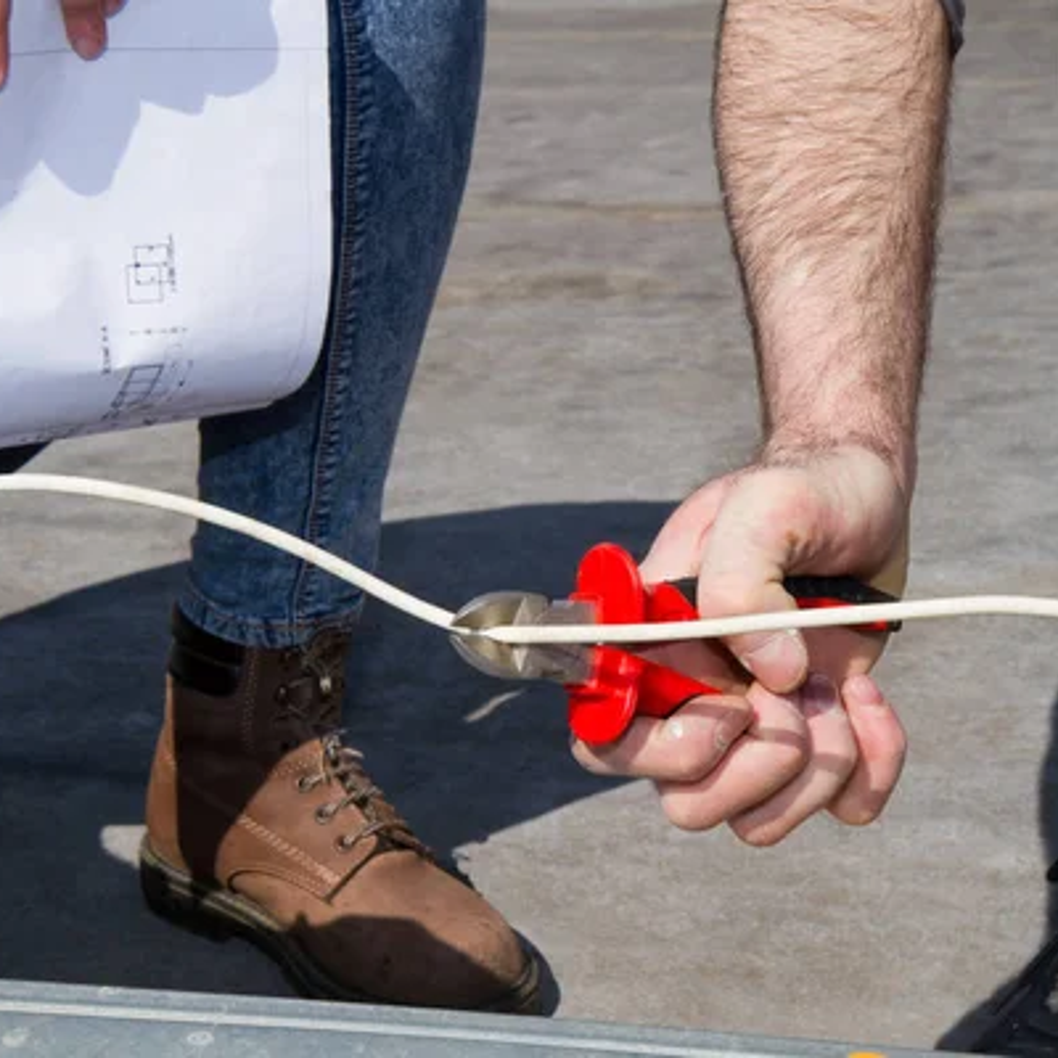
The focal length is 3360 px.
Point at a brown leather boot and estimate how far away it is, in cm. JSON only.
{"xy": [305, 842], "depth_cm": 178.6}
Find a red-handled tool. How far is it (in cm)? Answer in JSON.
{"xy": [617, 667], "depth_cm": 128.8}
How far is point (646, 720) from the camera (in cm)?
130.3
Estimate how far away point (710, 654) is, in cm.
133.7
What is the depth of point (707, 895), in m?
1.861
